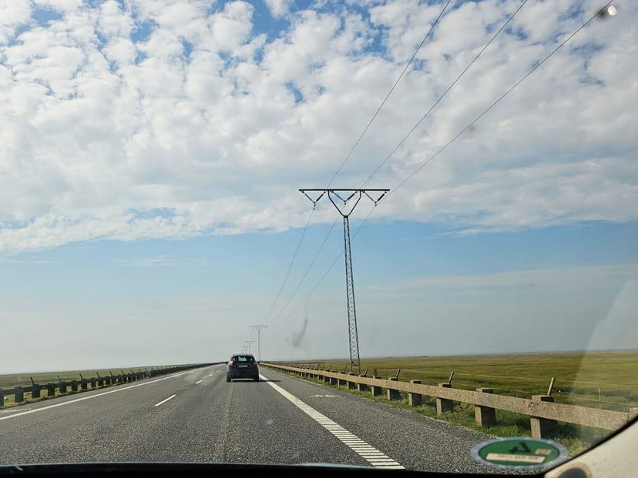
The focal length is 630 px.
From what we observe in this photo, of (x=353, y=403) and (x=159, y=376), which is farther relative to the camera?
(x=159, y=376)

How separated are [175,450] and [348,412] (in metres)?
6.44

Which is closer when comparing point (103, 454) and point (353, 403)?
point (103, 454)

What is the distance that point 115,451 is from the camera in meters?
7.68

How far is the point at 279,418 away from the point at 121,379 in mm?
35866

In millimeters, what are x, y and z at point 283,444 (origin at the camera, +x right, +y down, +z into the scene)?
(-463, 2691, 8237)

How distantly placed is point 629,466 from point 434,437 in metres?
6.38

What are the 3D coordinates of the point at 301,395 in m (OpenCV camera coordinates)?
(-0.58, 5.09, 20.52)

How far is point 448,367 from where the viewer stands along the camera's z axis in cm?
7118

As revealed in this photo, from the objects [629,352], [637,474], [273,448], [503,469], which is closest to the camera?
[637,474]

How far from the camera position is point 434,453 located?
746cm

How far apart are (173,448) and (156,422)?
3.71 metres

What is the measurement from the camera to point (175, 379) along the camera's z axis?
40.1m

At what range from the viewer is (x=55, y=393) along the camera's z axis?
28298mm

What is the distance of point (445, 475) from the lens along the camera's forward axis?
4325mm

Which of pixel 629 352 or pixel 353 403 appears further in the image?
pixel 353 403

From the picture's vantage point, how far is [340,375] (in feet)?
91.8

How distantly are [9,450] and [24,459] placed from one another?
113 centimetres

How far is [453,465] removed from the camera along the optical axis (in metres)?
6.61

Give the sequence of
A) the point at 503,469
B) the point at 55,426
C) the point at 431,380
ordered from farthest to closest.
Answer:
the point at 431,380 → the point at 55,426 → the point at 503,469

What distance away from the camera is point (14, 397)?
2556cm

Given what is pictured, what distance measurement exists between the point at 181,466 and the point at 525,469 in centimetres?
359

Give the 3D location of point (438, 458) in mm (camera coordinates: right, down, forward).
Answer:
(1313, 2438, 7090)
